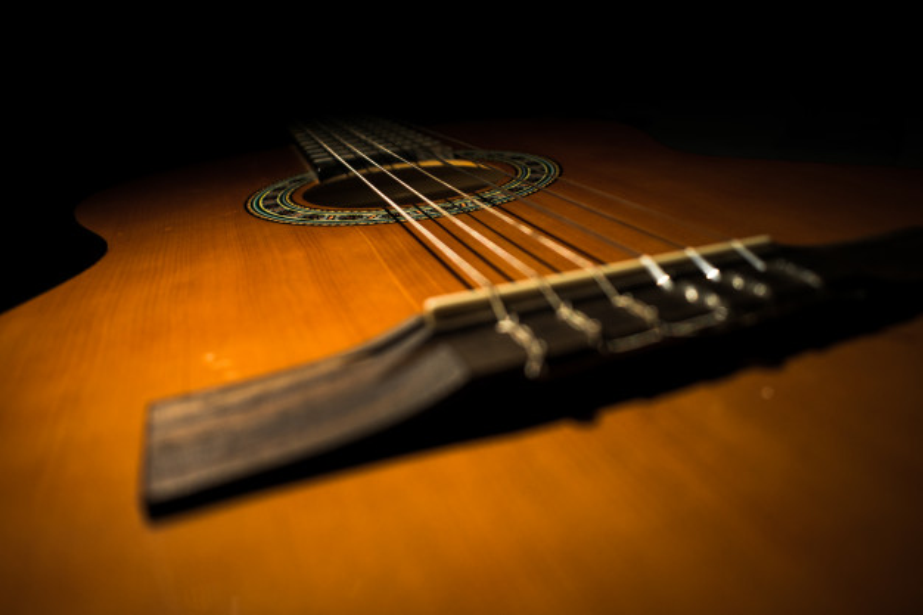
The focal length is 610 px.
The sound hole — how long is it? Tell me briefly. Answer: 8 cm or so.
